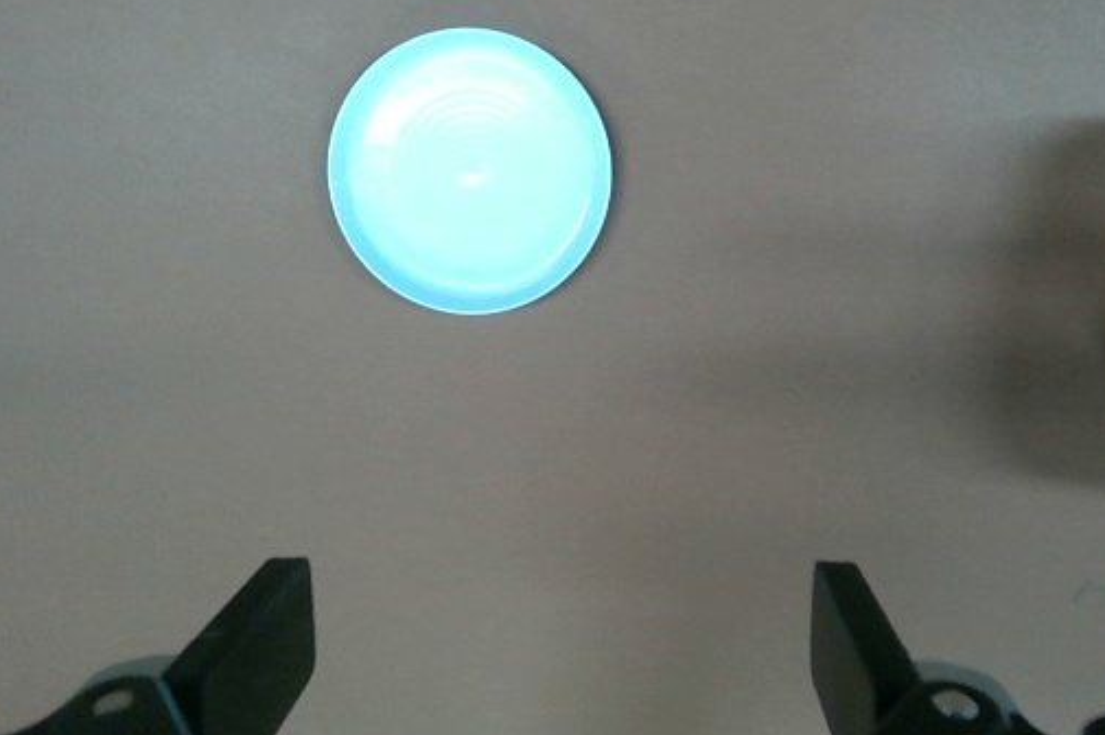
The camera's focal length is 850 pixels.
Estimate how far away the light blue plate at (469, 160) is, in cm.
55.7
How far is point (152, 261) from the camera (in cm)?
58.3
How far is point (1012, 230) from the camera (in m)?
0.574
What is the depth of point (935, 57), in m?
0.557
